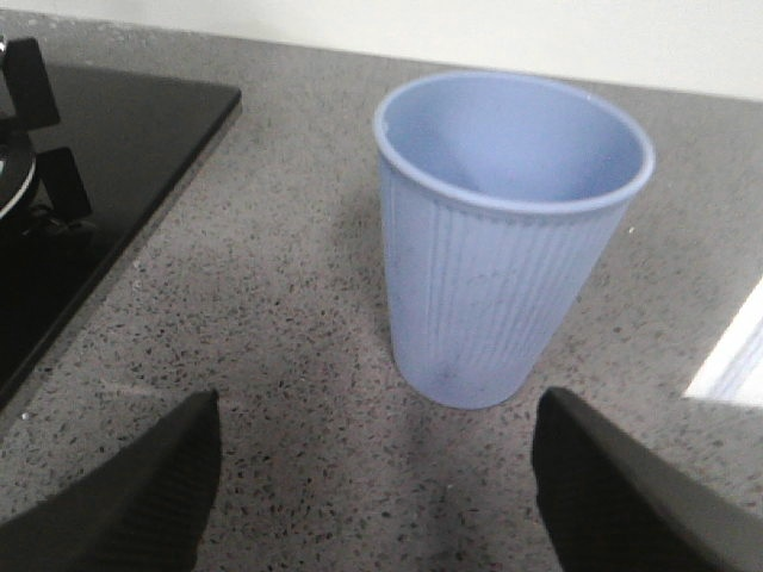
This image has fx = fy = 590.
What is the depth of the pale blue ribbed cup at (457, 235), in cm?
21.0
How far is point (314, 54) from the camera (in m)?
0.46
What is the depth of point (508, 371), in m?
0.21
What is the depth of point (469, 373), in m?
0.21
